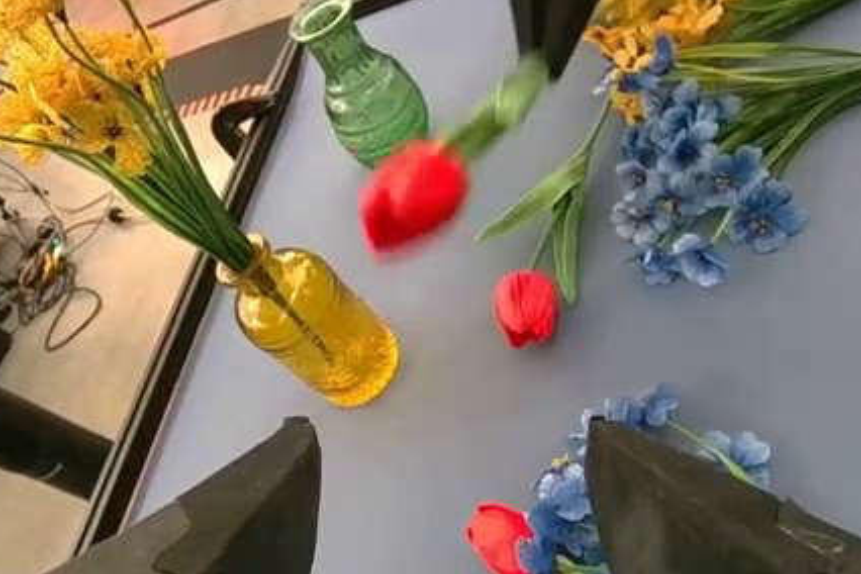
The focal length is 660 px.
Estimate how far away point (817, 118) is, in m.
0.356
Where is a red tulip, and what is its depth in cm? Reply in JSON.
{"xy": [526, 288], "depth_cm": 36.8}
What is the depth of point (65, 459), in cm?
134.4
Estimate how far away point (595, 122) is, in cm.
44.6
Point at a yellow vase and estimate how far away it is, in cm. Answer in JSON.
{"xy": [306, 322], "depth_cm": 36.7}
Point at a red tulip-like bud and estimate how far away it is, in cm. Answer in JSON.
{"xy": [500, 526], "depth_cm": 30.8}
